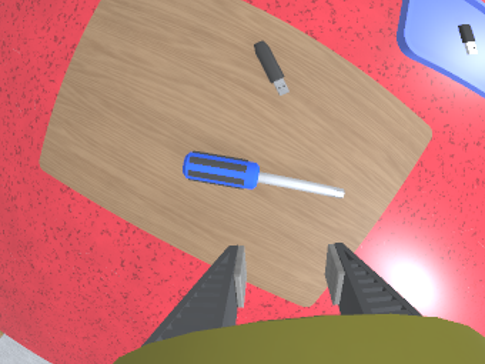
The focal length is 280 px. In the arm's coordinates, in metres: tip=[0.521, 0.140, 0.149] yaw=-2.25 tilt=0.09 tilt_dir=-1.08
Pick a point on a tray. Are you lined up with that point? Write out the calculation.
Tray: at (447, 43)
Going straight down, the gripper lands at: (272, 181)
Gap right in the picture ≈ 0.165 m
Gap up in the picture ≈ 0.130 m
Picture right, in the arm's axes = (cos(yaw), sin(yaw)) = (cos(-2.25), sin(-2.25)) = (-0.628, -0.778)
Picture up, in the arm's axes = (-sin(yaw), cos(yaw)) = (0.778, -0.628)
Move = gap right × picture right + gap up × picture up = 0.165 × (-0.628, -0.778) + 0.130 × (0.778, -0.628) = (-0.002, -0.210) m
Target = tip + move = (0.521, 0.140) + (-0.002, -0.210) = (0.519, -0.070) m
Length of the move = √((-0.002)² + (-0.210)²) = 0.210 m
Lined up (within 0.02 m)? 0.210 ≥ 0.02, so no
